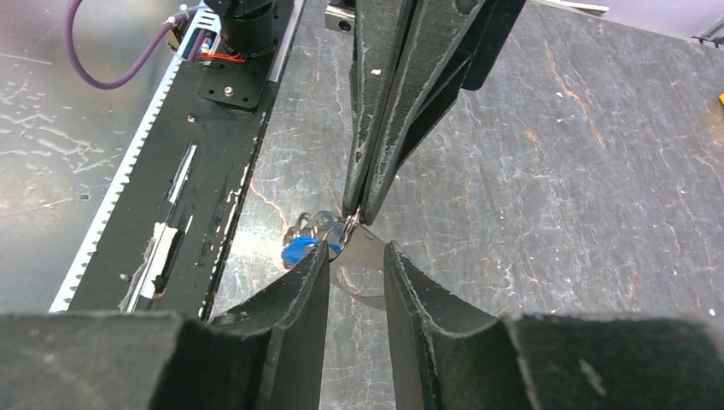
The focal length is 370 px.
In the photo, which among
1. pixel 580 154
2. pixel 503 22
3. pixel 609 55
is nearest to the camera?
pixel 503 22

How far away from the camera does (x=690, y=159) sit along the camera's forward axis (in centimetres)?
51.4

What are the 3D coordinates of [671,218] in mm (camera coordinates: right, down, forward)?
(399, 15, 469)

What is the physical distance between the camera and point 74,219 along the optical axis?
35.6cm

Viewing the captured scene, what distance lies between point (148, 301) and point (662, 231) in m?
0.591

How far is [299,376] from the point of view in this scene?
0.072 meters

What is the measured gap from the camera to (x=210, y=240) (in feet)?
1.215

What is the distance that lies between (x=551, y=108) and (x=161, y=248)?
1.686 ft

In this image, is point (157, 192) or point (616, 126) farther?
point (616, 126)

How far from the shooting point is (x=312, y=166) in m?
0.419

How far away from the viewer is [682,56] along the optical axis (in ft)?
1.964

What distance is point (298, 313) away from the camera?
7.9 centimetres

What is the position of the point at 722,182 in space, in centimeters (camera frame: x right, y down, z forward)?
(50.0, -3.3, 50.6)

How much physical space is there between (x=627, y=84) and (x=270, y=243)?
22.51 inches

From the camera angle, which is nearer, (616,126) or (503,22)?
(503,22)

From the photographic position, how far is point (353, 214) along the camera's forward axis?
0.450 ft

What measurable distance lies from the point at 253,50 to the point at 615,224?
1.608 feet
